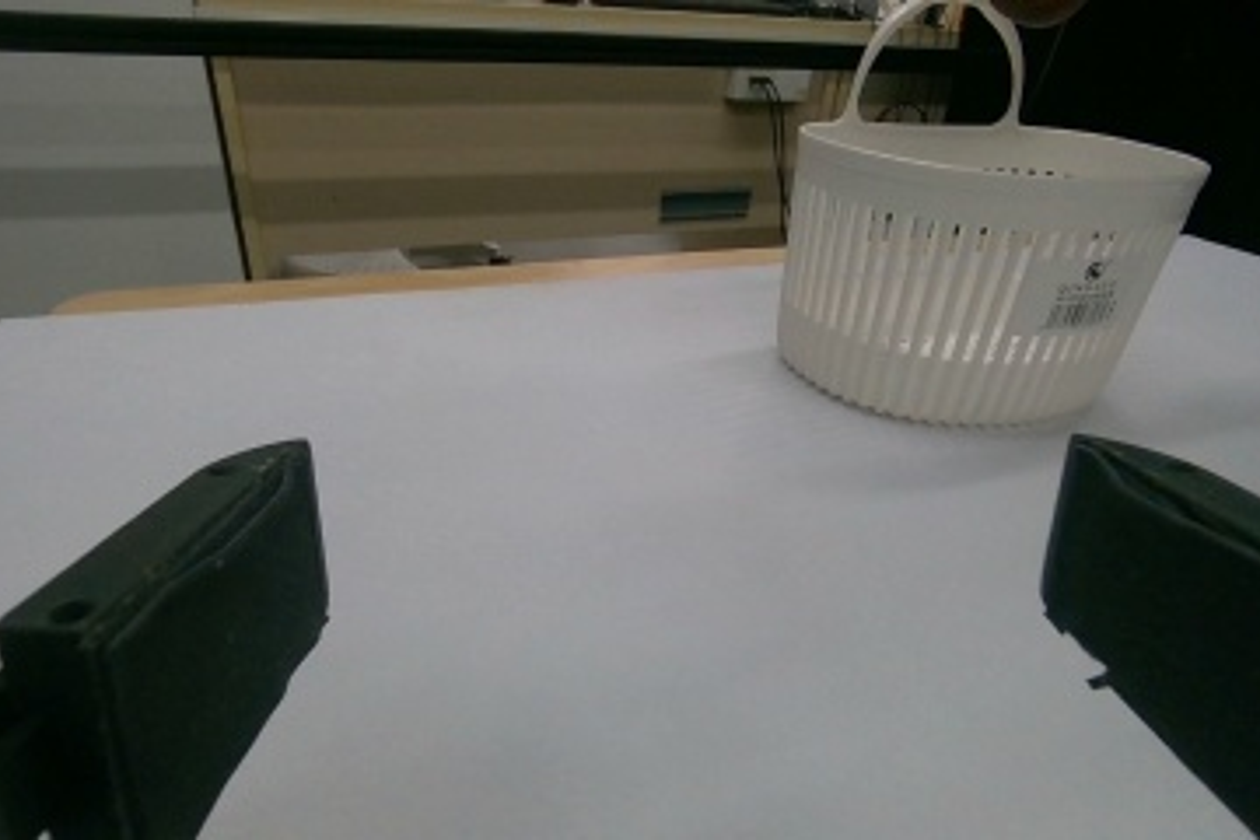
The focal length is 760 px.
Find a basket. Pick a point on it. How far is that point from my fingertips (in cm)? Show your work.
Where the fingertips would meet: pixel (667, 471), depth ≈ 11.4 cm
Basket: pixel (981, 239), depth ≈ 26.7 cm
Forward = object depth − fingertip depth = 26.7 − 11.4 = 15.3 cm
Right of the fingertips ≈ 12.4 cm
Down from the fingertips ≈ -7.1 cm
Distance = √(forward² + right² + down²) = √(15.3² + 12.4² + (-7.1)²) = 20.9 cm
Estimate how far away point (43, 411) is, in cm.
28.5
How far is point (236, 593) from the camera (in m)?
0.071
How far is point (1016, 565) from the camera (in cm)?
23.3
